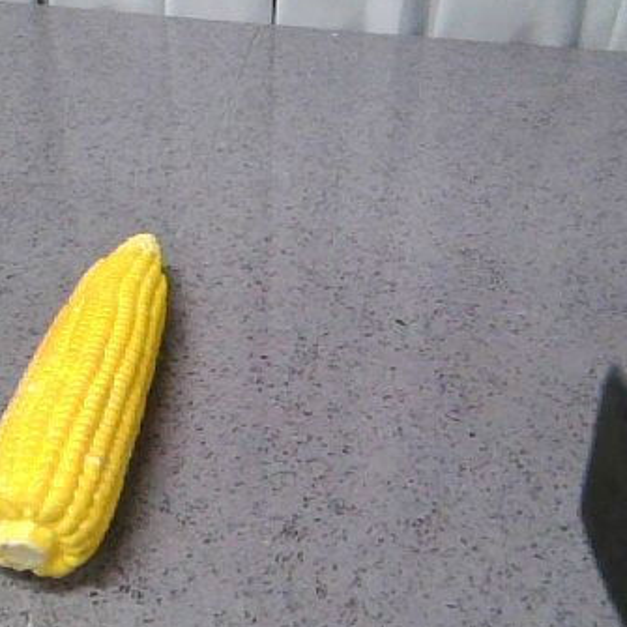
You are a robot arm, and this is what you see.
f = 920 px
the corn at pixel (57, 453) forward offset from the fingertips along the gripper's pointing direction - 17.3 cm
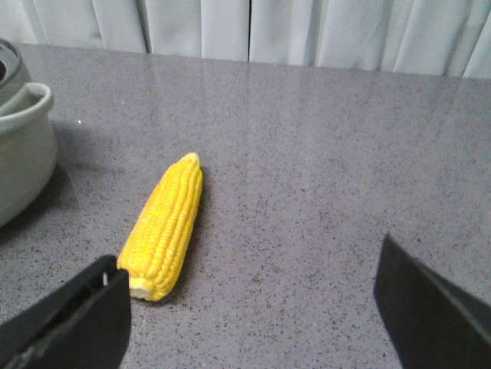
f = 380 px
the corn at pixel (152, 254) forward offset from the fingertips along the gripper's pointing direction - 16.0 cm
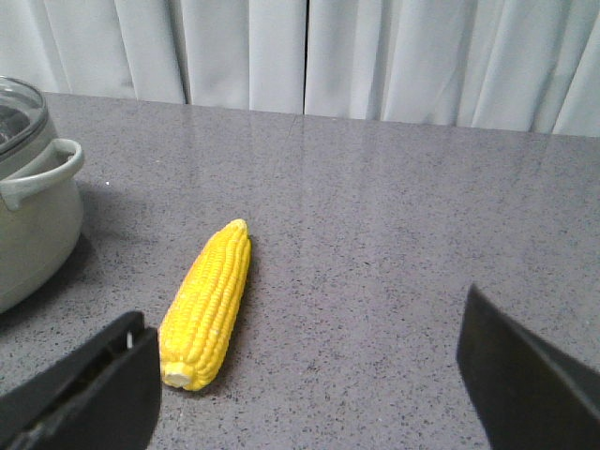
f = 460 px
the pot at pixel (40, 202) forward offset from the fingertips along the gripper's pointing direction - 24.2 cm
